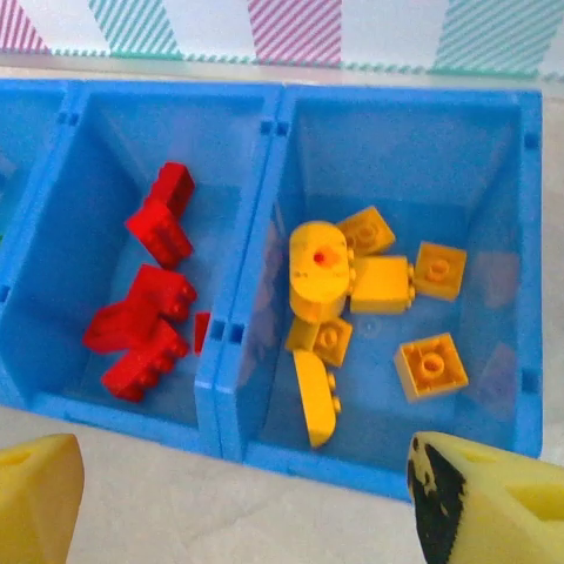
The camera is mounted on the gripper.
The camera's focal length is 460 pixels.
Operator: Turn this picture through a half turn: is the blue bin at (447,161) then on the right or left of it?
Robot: left
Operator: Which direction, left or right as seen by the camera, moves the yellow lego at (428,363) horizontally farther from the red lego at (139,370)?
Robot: right
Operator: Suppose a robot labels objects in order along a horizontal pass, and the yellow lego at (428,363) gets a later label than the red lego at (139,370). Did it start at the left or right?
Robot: left
